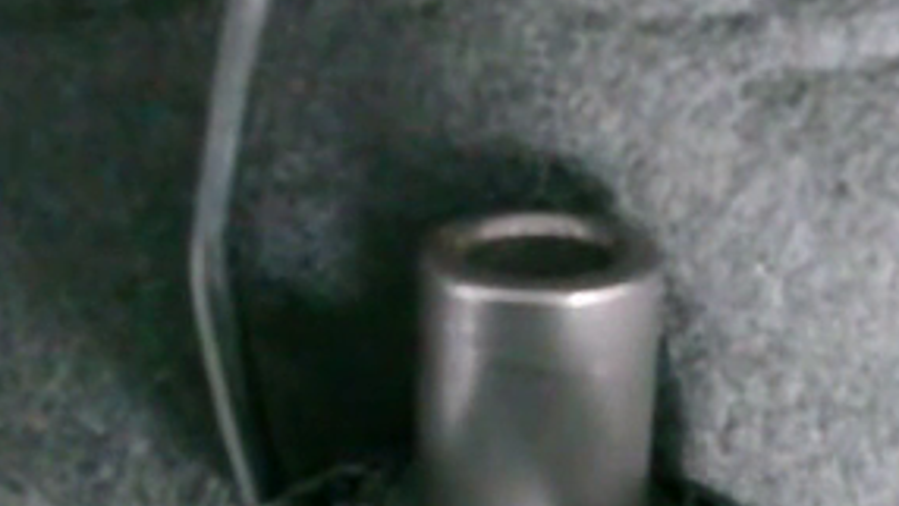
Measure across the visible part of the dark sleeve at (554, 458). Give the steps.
Real span ≈ 2.1 cm
Opposite edges: (416, 458), (652, 458)
Span in the image = 652 − 416 = 236 px
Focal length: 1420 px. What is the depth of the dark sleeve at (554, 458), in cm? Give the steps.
Depth = focal length × real span / span in the image = 1420 × 2.1 / 236 = 12.6 cm
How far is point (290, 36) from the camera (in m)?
0.141
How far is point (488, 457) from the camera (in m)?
0.121
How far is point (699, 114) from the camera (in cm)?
14.3
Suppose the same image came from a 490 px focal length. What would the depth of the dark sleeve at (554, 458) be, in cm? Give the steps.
Depth = focal length × real span / span in the image = 490 × 2.1 / 236 = 4.4 cm
